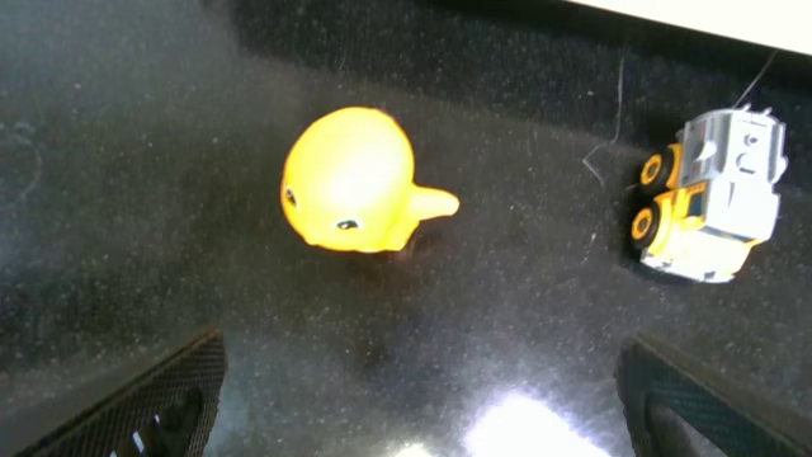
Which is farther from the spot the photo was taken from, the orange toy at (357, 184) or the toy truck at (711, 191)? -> the toy truck
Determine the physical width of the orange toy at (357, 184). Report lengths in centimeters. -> 6.8 cm
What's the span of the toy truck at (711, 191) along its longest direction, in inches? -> 4.3 in
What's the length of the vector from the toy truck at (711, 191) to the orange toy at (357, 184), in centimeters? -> 21.5 cm
